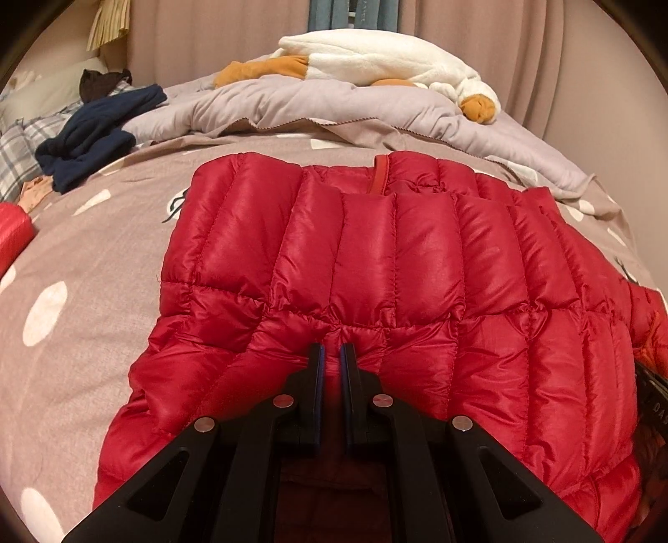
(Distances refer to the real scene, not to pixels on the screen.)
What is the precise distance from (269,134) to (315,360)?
311 millimetres

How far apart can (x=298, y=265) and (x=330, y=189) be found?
0.171 ft

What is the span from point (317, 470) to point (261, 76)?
1.847ft

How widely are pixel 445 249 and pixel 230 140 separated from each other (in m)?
0.314

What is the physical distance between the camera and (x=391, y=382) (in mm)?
95

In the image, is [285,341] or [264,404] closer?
[264,404]

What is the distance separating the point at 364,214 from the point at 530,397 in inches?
4.64

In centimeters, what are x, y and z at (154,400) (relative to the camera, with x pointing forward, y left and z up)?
(7.5, 7.1, -4.5)

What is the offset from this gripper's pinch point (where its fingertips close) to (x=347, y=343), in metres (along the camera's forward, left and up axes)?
(-0.028, -0.006, 0.012)

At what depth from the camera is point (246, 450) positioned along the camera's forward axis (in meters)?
0.051

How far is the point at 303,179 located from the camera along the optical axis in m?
0.132

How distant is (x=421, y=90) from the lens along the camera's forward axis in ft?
0.992

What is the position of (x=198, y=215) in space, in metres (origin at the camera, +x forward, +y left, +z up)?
(0.105, 0.063, 0.033)

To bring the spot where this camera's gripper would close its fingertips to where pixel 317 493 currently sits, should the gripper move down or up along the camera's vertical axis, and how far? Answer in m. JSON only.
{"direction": "down", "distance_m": 0.038}

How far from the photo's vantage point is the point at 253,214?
107 millimetres

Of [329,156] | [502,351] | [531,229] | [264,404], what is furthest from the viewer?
[329,156]

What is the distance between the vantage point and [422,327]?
10.2 cm

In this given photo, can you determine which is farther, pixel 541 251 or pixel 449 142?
pixel 449 142

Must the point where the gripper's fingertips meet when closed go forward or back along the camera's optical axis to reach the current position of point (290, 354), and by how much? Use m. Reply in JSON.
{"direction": "back", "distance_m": 0.027}

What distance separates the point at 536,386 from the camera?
8.1 cm

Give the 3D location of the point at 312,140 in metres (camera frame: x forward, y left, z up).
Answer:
(0.281, 0.028, 0.181)

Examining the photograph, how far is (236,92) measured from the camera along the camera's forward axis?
0.292 m

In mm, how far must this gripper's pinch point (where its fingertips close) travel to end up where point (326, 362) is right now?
31

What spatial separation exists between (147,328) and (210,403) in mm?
67

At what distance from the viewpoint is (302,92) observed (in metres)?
0.274

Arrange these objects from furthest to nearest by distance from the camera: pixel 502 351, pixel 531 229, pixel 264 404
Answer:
pixel 531 229 > pixel 502 351 > pixel 264 404
